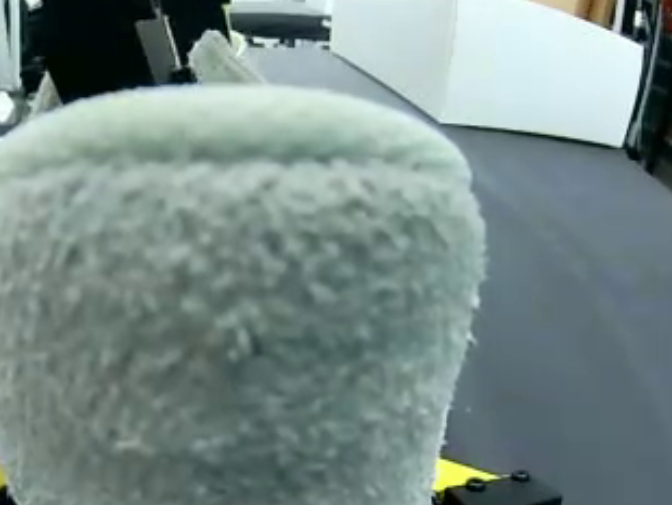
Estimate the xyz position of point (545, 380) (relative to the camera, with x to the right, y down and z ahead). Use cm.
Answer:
(8.9, 4.9, 17.0)

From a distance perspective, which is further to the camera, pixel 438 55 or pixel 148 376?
pixel 438 55

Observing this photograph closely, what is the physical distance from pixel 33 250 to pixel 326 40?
165.0 centimetres

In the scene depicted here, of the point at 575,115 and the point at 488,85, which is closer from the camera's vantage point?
the point at 488,85

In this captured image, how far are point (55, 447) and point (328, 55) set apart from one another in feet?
2.364

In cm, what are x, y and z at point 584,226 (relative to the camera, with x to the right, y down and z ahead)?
(18.3, -2.2, 29.8)

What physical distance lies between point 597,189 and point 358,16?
0.394 m

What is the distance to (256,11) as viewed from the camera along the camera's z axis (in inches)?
55.62

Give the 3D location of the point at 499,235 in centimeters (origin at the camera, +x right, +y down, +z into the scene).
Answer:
(9.8, -1.1, 26.1)

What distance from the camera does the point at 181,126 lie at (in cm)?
4.2

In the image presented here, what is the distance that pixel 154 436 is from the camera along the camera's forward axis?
4.4 cm

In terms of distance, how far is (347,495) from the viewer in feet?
0.175

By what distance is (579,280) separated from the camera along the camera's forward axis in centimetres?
23.6

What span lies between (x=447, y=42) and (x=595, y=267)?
252 mm

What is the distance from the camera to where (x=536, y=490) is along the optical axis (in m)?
0.075

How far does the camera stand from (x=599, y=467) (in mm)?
137

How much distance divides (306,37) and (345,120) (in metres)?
1.628

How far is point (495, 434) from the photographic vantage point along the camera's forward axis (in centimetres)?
14.5

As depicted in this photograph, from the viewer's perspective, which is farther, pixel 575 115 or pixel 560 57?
pixel 575 115

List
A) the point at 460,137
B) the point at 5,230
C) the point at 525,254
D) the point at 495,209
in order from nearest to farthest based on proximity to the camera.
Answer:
the point at 5,230
the point at 525,254
the point at 495,209
the point at 460,137

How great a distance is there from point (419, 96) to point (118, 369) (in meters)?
0.473

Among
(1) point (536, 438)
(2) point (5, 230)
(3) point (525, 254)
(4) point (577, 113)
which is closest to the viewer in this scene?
(2) point (5, 230)

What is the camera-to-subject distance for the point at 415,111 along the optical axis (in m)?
0.459
